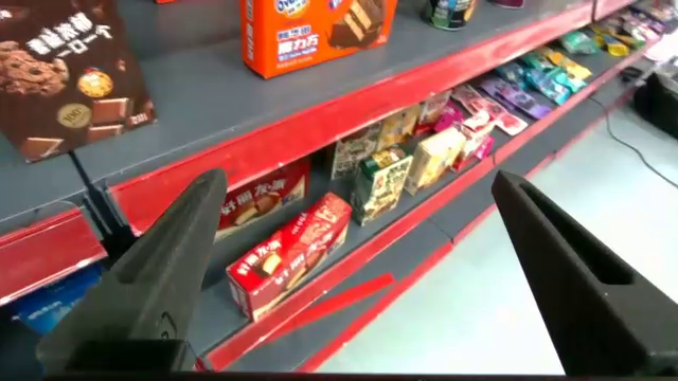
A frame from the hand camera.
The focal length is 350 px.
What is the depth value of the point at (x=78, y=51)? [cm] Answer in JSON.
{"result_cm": 18.8}
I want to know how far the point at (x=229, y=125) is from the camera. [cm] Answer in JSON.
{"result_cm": 25.2}
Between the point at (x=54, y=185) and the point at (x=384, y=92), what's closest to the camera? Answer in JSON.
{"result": "point at (x=54, y=185)"}
